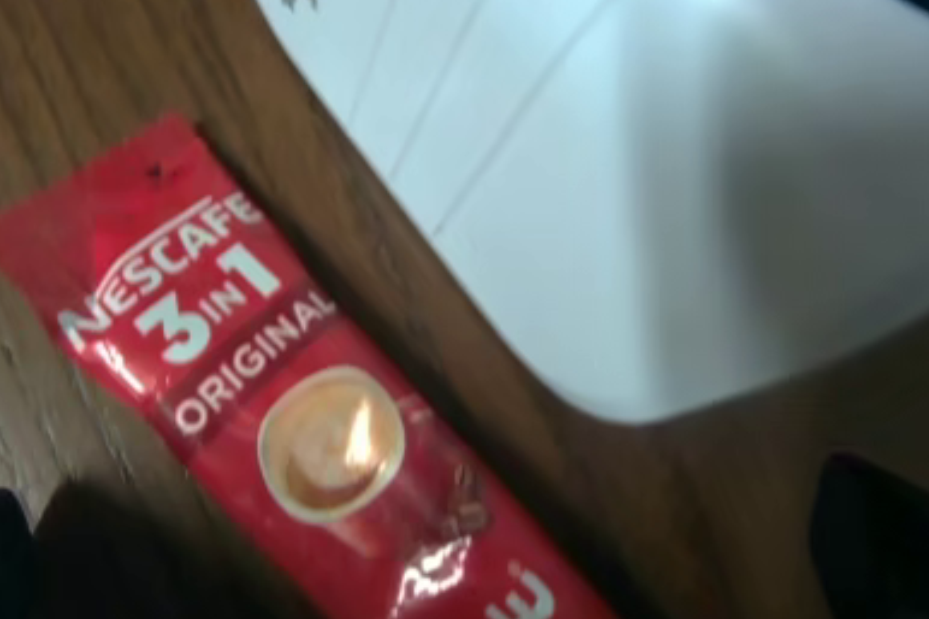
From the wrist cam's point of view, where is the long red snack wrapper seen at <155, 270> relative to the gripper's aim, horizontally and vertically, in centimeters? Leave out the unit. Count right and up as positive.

-3.3, +2.6

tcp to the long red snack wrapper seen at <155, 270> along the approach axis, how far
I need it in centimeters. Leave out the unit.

2.4

